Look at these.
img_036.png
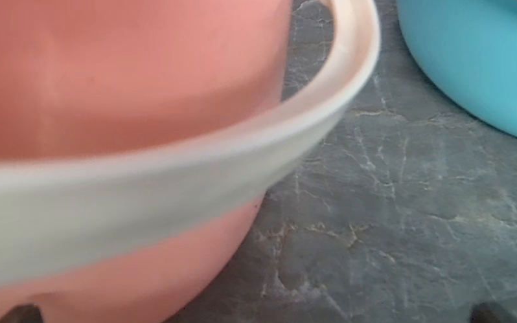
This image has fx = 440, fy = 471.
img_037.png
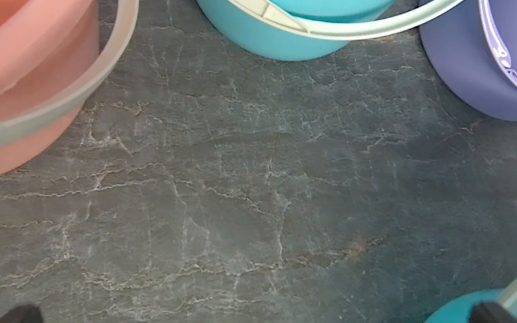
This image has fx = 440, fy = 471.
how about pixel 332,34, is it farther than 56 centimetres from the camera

no

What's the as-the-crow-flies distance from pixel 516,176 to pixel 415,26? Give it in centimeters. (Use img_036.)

8.4 centimetres

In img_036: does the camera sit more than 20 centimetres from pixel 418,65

yes

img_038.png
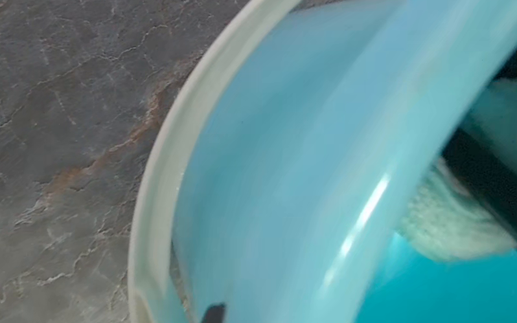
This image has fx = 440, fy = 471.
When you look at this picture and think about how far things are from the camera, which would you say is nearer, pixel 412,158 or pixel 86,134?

pixel 412,158

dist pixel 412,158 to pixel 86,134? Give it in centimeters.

23.5 centimetres

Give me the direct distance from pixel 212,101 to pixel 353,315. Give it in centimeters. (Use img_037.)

18.1 centimetres

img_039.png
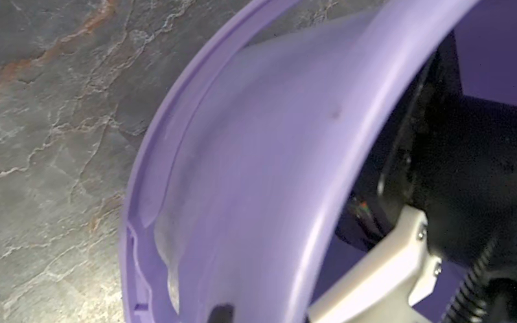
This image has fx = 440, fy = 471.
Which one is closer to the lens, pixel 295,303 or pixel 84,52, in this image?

pixel 295,303

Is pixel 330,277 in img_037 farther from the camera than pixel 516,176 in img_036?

yes

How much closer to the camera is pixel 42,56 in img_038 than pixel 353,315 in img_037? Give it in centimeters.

8.8 centimetres

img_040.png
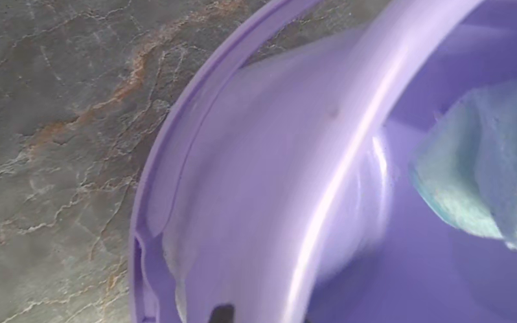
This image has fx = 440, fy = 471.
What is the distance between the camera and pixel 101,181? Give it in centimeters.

26.3 centimetres

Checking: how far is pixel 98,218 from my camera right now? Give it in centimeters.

26.2 centimetres

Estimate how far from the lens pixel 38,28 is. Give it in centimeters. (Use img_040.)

24.9 centimetres

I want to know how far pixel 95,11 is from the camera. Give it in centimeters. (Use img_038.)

26.2 centimetres

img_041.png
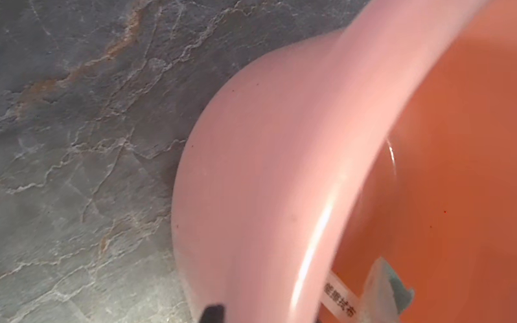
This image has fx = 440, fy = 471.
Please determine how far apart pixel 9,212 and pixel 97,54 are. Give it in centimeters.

9.1 centimetres

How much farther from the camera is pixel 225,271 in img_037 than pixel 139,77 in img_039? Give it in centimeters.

7.8 centimetres

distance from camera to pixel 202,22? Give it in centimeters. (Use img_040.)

29.0 centimetres

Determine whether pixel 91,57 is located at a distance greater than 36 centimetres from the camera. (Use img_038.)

no

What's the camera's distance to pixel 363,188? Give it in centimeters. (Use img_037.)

36.3 centimetres

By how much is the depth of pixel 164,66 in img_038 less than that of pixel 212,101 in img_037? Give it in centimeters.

7.1 centimetres

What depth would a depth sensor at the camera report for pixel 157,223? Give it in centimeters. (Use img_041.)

26.2 centimetres

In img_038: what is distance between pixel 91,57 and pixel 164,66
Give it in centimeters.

4.5 centimetres

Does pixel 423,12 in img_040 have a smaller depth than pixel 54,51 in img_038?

yes

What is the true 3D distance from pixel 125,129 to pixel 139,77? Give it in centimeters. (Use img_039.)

2.9 centimetres

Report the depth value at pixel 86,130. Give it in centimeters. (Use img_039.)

23.8 centimetres

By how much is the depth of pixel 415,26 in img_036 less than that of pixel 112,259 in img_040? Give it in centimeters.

3.8 centimetres

